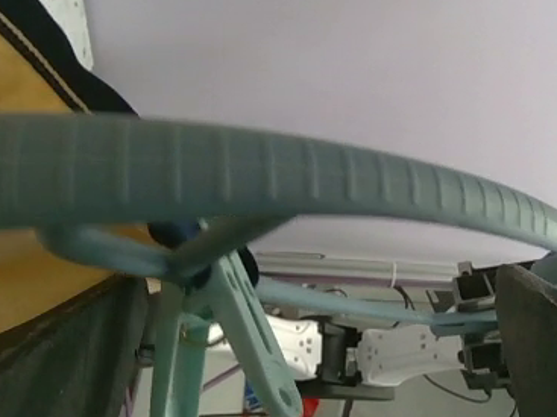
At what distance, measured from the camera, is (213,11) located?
669mm

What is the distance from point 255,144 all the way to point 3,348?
0.058m

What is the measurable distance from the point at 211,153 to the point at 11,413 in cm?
5.4

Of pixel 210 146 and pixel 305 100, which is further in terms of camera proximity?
pixel 305 100

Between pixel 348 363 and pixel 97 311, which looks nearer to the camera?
pixel 97 311

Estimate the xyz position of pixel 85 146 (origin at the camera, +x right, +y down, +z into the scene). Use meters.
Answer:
(-0.021, -0.007, 0.066)

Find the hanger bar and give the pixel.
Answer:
[316,170]

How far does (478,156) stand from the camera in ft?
2.577

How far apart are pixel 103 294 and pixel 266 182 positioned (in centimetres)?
6.9

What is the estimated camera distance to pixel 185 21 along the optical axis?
68.2cm

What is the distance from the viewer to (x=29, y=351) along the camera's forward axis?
0.326 ft

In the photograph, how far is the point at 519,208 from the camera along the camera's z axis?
96 mm

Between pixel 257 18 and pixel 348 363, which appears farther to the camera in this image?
pixel 348 363

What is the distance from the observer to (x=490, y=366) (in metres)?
0.403

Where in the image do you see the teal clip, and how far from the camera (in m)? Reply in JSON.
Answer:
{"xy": [201, 335], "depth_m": 0.138}

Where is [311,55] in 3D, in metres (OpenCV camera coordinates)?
(0.040, -0.183, 0.697)

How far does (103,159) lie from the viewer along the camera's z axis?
0.217 feet

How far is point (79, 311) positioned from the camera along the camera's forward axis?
0.387ft

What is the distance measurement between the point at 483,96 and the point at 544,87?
7.6 centimetres
